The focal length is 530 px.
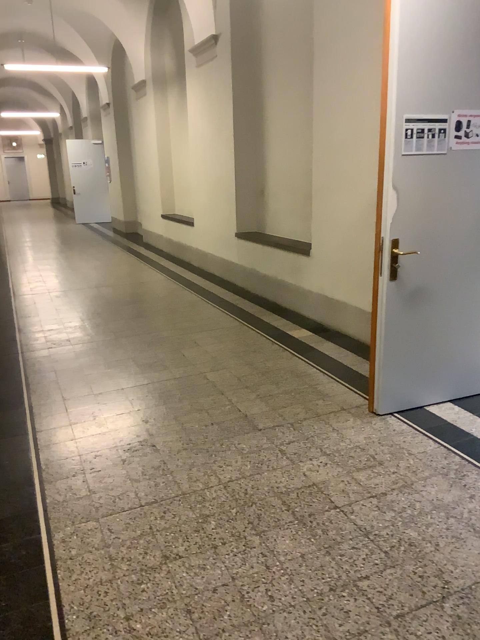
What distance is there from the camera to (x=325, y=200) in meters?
4.89

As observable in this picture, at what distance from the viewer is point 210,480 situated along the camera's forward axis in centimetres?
264

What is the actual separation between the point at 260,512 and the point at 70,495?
91 cm

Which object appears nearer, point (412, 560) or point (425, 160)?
point (412, 560)

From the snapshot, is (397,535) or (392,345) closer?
(397,535)

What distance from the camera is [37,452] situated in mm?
2914

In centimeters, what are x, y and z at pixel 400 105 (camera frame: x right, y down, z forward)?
(85, -109, 280)

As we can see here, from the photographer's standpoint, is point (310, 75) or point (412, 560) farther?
point (310, 75)

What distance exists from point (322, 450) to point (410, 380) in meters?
0.80

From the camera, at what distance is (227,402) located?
3.51 m

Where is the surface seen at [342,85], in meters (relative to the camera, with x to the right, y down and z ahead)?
(0.85, -1.88, 4.38)

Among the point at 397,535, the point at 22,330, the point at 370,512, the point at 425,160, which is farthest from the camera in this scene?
the point at 22,330

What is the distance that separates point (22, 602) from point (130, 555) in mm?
413

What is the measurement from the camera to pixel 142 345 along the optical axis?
4570mm

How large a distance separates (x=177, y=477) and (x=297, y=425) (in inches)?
33.3

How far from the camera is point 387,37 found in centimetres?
272

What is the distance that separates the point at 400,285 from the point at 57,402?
2301 millimetres

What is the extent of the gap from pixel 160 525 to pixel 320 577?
28.4 inches

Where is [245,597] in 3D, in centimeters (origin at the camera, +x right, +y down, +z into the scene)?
(2, 103, 192)

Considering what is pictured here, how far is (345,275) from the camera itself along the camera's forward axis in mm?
4703

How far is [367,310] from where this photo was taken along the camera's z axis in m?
4.39

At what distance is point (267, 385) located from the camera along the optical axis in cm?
377

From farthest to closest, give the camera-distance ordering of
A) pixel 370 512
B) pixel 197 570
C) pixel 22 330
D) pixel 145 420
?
pixel 22 330 → pixel 145 420 → pixel 370 512 → pixel 197 570
